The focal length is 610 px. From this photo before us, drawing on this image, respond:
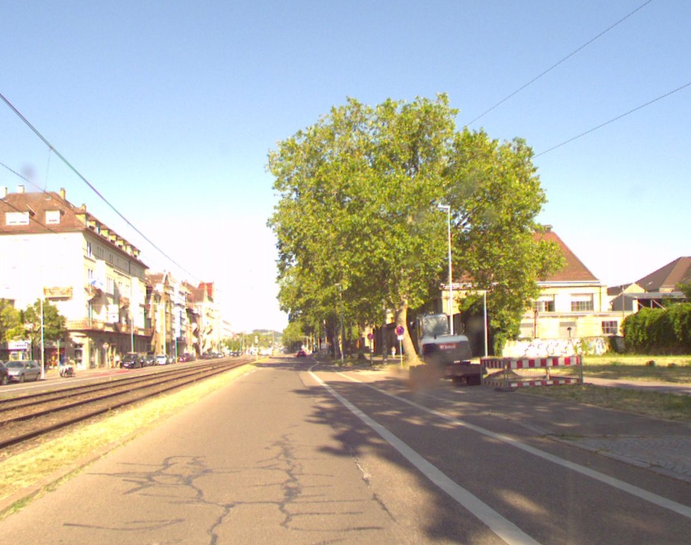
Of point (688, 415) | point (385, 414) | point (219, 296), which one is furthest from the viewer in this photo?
point (219, 296)

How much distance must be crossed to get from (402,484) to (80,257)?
66.2m

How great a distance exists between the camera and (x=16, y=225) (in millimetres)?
65265

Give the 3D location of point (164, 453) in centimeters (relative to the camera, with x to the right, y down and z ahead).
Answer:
(-271, 264, 859)

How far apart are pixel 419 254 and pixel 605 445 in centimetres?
2601

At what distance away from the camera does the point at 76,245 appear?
216 feet

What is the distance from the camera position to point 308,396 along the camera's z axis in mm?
19917

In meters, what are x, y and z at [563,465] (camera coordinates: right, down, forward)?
(2.88, 2.58, 8.43)

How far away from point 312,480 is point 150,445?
11.7 feet

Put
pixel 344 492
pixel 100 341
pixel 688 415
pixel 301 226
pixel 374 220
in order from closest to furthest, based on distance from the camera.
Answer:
pixel 344 492
pixel 688 415
pixel 374 220
pixel 301 226
pixel 100 341

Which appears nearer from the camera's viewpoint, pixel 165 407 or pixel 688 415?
pixel 688 415

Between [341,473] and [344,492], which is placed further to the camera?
[341,473]

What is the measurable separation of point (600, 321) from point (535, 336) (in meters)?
12.6

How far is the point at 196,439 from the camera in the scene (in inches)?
398

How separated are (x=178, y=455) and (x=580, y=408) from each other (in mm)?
10088

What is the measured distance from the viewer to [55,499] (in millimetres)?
5797

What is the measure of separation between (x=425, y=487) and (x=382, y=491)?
21.0 inches

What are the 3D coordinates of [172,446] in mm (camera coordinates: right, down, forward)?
(-2788, 2732, 9312)

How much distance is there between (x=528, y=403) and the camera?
16340 mm

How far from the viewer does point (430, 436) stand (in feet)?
35.9

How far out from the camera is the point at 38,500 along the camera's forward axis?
5.69 metres

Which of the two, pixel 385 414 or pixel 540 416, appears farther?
pixel 385 414

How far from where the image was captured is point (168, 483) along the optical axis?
667cm
